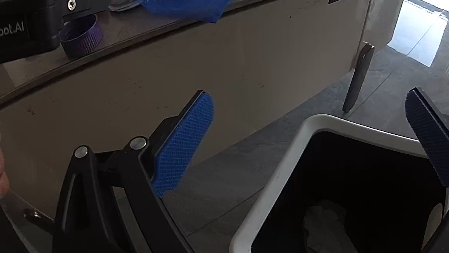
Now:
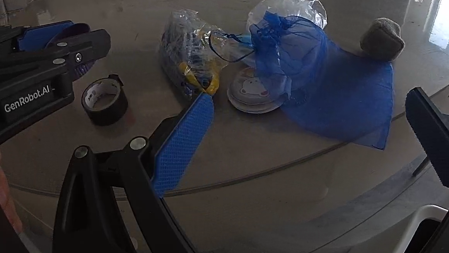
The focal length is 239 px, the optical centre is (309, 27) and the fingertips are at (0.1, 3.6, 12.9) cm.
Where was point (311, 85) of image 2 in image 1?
out of view
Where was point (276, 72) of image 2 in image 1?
out of view
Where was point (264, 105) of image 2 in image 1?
[128, 3]
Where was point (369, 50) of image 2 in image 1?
out of view
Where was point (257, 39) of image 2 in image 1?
out of view
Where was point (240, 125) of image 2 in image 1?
[112, 21]
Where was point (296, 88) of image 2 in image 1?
out of view
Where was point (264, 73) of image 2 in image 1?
out of view
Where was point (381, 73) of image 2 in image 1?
out of view
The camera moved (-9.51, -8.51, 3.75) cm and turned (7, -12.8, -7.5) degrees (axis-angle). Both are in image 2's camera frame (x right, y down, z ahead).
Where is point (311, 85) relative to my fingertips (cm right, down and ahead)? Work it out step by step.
Same point in image 1: out of view, so can't triangulate
Estimated depth ≈ 22.3 cm
Right of the camera = (x - centre x) * depth / focal length = (311 - 309) * 22.3 / 239 = 0.2 cm
Down from the camera = (y - centre y) * depth / focal length = (85 - 27) * 22.3 / 239 = 5.4 cm
From the fingertips = (right, down, depth) - fingertips = (0.2, 5.4, 22.3) - (0.1, 3.6, 12.9) = (0.1, 1.8, 9.4) cm
Between the fingers? no
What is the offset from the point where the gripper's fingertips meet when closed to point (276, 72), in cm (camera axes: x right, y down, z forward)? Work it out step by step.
Same point in image 1: out of view, so can't triangulate
Estimated depth ≈ 20.4 cm
Right of the camera = (x - centre x) * depth / focal length = (276 - 309) * 20.4 / 239 = -2.8 cm
Down from the camera = (y - centre y) * depth / focal length = (72 - 27) * 20.4 / 239 = 3.8 cm
From the fingertips = (right, down, depth) - fingertips = (-2.8, 3.8, 20.4) - (0.1, 3.6, 12.9) = (-2.9, 0.2, 7.5) cm
Between the fingers? no
